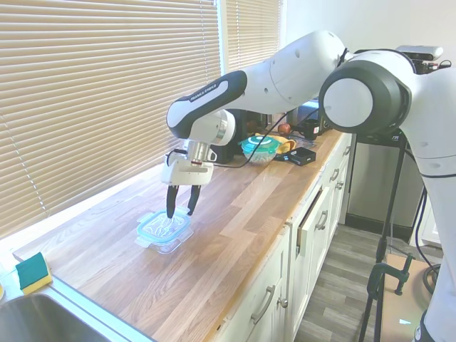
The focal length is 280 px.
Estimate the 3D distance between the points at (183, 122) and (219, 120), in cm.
9.6
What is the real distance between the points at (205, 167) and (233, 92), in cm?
36.0
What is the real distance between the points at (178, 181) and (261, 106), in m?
0.330
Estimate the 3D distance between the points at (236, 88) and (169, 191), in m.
0.369
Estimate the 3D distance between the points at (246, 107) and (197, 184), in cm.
36.1
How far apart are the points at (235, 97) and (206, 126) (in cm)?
14.6
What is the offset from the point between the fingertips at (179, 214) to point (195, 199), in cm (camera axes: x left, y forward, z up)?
-4.3, 3.0, 3.9
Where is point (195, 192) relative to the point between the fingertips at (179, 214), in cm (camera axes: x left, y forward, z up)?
-4.4, 2.3, 6.2
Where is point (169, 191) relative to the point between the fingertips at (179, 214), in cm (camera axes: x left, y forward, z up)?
1.8, -5.6, 7.2
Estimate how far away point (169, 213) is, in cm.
79.4
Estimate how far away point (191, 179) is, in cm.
81.2
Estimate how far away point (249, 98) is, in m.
0.542
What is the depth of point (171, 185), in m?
0.771
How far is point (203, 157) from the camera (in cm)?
79.3
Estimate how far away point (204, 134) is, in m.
0.681
